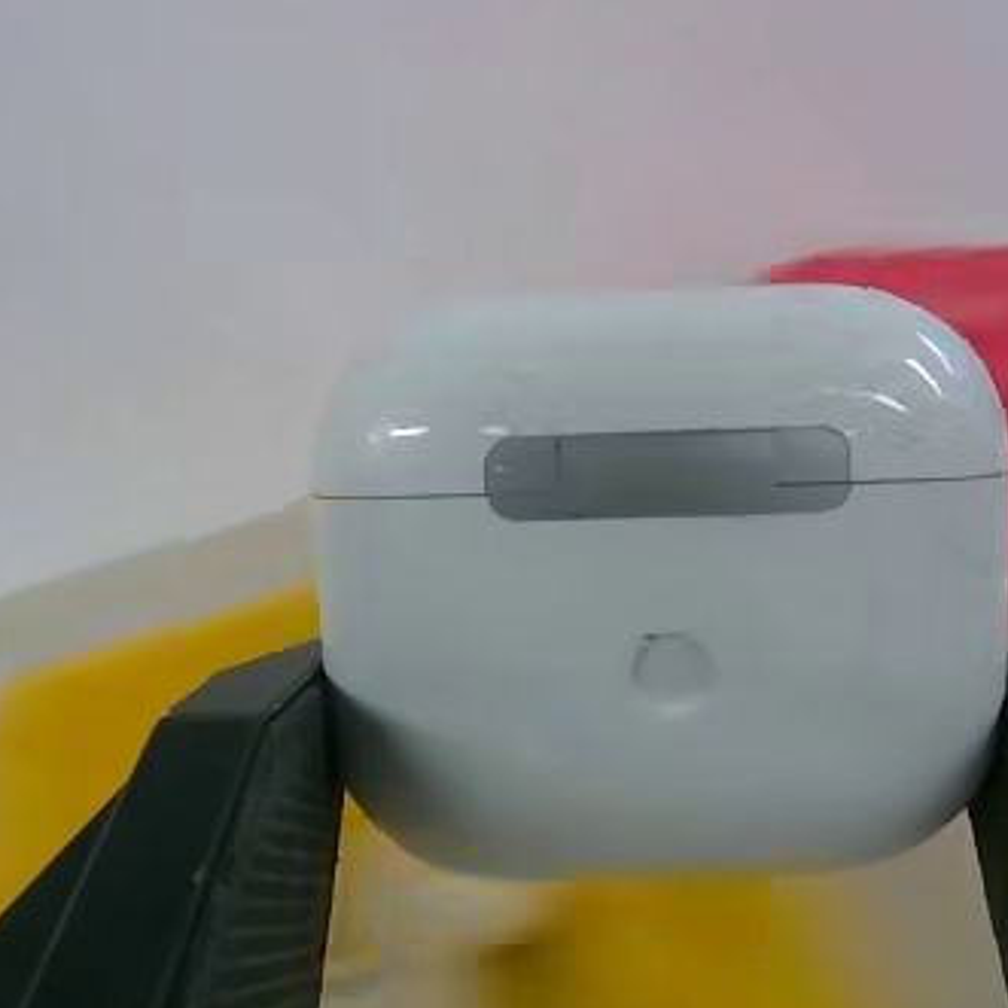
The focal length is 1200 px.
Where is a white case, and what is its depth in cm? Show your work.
Position in the image: (662, 577)
Edge pixels: (656, 293), (675, 865)
Size in the image = sqrt((675 - 656)**2 + (865 - 293)**2) = 572 px
Physical size ~ 4.3 cm
Distance from the camera = focal length * physical size / size in the image = 1200 * 4.3 / 572 = 9.0 cm
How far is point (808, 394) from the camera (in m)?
0.085
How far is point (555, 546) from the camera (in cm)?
8.7
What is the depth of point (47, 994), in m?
0.060
